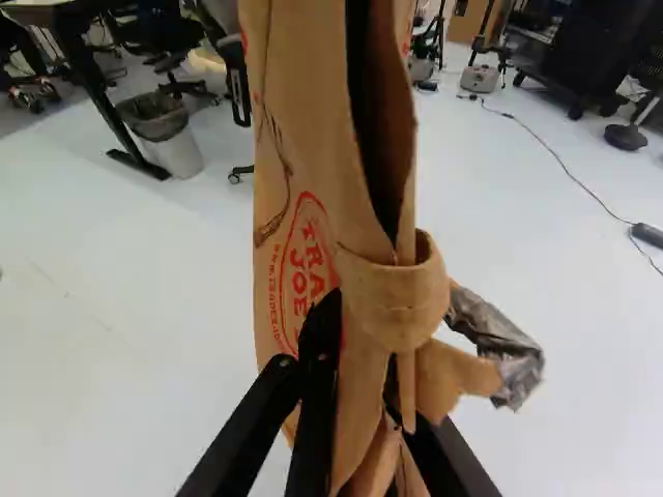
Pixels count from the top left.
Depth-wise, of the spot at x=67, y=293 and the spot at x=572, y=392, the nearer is the spot at x=572, y=392.
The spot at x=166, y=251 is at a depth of 1.2 m.
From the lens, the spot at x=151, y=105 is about 1.4 m away.
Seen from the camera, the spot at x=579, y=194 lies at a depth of 1.5 m.
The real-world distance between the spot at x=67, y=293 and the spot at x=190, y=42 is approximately 1.7 m.
